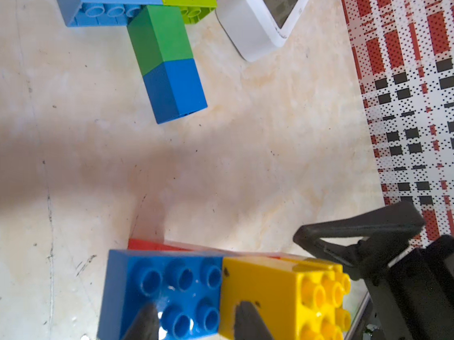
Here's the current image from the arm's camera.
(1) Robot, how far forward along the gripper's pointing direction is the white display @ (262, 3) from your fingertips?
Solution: 24 cm
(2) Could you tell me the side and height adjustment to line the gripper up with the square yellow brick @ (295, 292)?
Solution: right 4 cm and up 0 cm
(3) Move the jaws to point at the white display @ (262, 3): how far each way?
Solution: right 7 cm and up 10 cm
